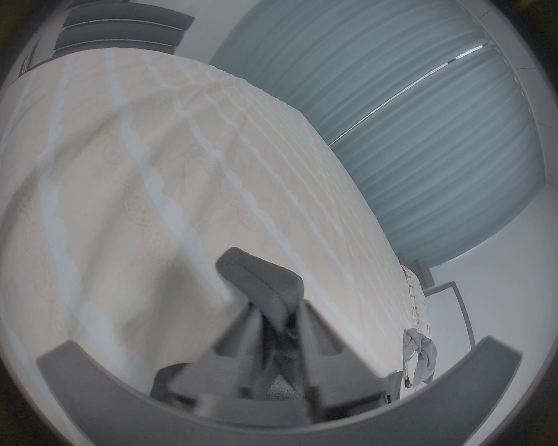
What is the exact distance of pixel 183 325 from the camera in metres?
0.07

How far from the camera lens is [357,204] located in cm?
58.7

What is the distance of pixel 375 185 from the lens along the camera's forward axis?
1118 mm

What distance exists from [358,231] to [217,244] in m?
0.40

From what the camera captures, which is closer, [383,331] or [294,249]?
[294,249]

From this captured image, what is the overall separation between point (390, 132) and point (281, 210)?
130.0 cm

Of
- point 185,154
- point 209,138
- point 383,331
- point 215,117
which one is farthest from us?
point 383,331

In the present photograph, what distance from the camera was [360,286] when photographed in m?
0.24

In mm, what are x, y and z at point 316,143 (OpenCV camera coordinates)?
(169, -347, 607)

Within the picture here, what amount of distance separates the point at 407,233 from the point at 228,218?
65.02 inches

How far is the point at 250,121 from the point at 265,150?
81 millimetres

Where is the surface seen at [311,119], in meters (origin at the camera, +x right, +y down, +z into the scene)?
(0.273, -0.853, 1.087)

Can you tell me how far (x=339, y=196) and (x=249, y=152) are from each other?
0.32 m

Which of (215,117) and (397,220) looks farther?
(397,220)

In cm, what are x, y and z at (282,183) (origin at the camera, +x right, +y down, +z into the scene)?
(0.7, -5.6, 21.3)

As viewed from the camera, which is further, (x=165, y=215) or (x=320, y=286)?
(x=320, y=286)

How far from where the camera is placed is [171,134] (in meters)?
0.11

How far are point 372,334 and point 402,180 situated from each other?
1288 mm

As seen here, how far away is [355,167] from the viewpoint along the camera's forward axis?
1.13 meters

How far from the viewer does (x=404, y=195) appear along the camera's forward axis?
1042 millimetres

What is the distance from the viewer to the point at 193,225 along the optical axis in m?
0.10

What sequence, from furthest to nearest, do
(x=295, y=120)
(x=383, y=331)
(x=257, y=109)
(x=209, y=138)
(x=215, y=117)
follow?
(x=295, y=120) → (x=257, y=109) → (x=383, y=331) → (x=215, y=117) → (x=209, y=138)

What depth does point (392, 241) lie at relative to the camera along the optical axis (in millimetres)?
1264
